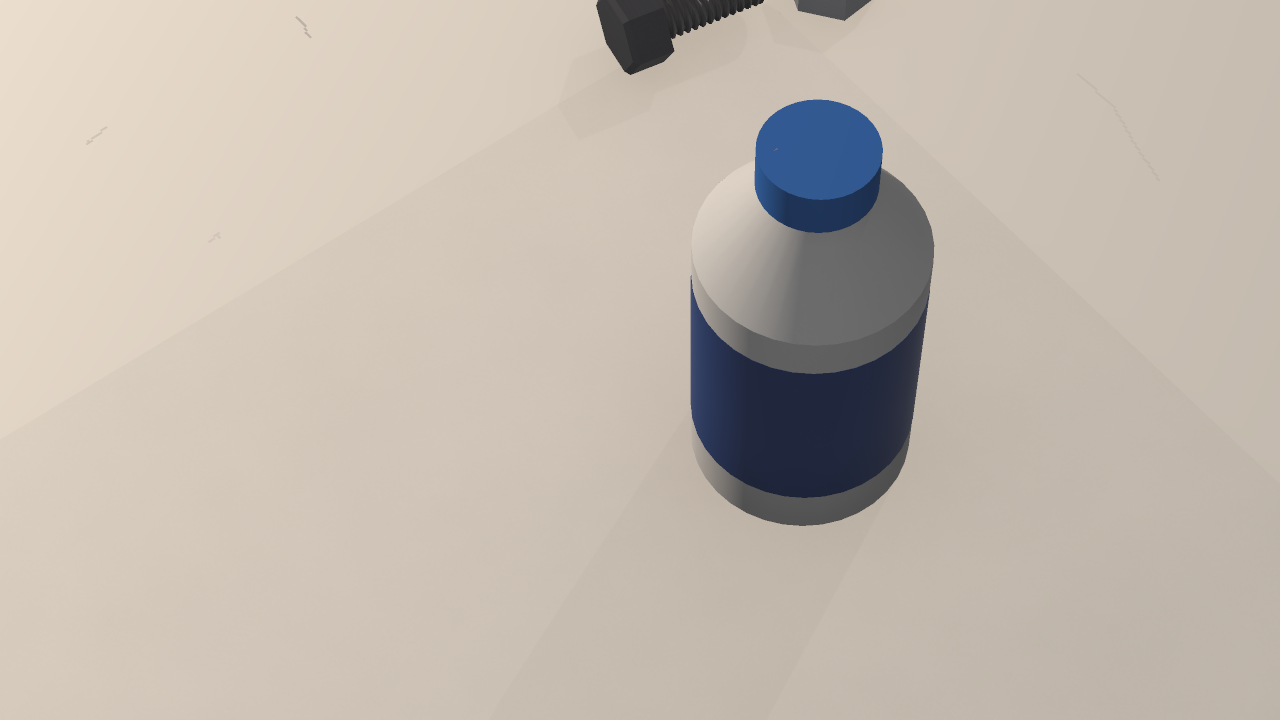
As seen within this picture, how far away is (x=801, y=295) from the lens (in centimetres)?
62.9

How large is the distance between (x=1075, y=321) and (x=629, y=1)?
0.532 ft

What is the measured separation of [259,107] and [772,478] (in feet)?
0.69

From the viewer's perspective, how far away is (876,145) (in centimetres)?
61.9

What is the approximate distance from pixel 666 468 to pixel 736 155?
110mm

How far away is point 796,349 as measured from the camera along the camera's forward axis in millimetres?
636

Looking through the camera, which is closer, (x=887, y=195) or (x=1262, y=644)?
(x=887, y=195)

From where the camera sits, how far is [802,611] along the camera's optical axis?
2.270ft

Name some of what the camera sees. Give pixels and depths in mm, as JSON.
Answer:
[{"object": "bottle", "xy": [807, 320], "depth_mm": 631}]

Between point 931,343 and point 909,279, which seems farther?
point 931,343

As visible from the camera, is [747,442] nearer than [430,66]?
Yes

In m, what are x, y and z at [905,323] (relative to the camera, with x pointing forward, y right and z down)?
(0.643, 0.065, -0.009)

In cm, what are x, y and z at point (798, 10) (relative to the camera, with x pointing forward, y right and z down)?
(80.7, 4.9, -10.7)

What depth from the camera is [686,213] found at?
30.11 inches

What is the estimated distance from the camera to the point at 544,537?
0.71 metres

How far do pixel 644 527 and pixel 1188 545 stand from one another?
146mm

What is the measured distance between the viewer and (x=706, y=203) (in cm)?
65.5

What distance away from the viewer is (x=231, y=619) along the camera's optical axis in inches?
27.29
